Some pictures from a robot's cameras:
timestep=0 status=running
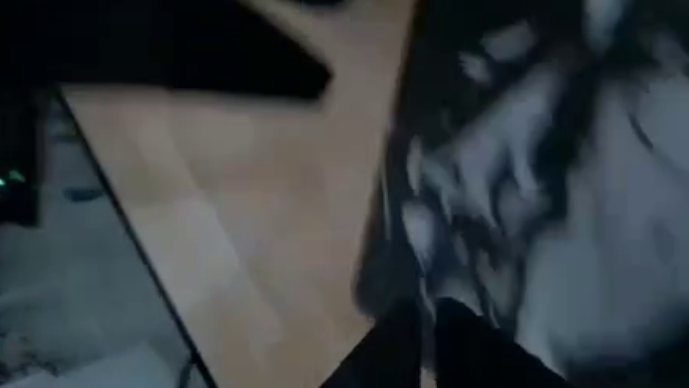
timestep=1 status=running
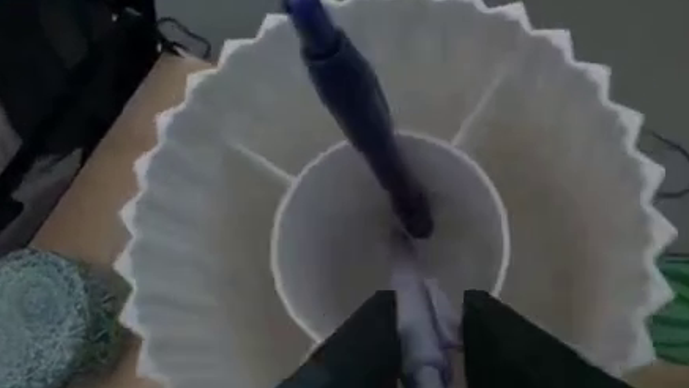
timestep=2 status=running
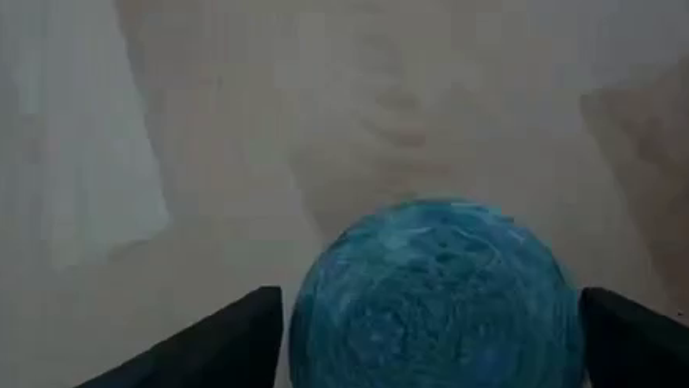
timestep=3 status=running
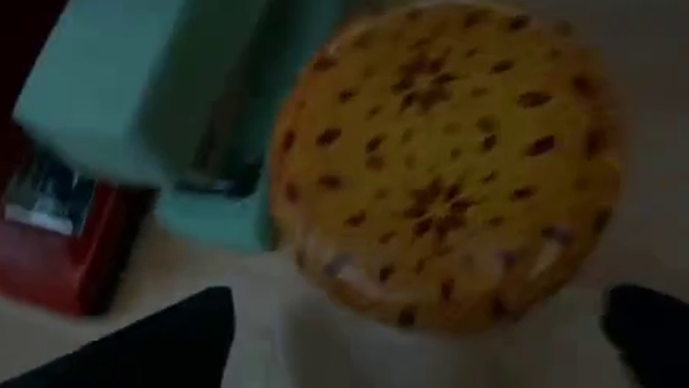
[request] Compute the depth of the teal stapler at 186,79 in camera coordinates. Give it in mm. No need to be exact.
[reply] 102 mm
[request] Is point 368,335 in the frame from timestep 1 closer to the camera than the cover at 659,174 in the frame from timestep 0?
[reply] yes
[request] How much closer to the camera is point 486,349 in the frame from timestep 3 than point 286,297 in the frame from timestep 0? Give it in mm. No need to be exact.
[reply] 148 mm
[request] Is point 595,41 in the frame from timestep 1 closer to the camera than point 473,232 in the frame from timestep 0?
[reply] no
